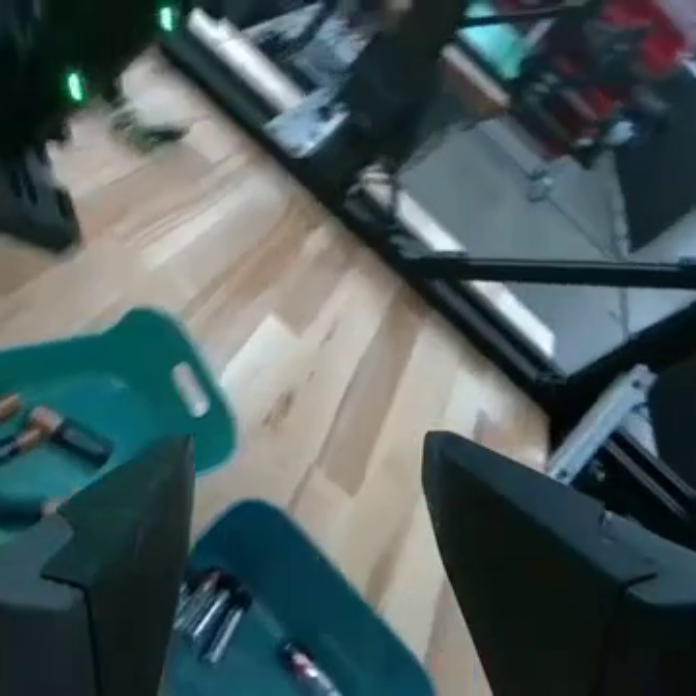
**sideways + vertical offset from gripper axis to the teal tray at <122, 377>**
left 0.095 m, then down 0.088 m

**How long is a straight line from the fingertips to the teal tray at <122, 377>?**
approx. 0.287 m

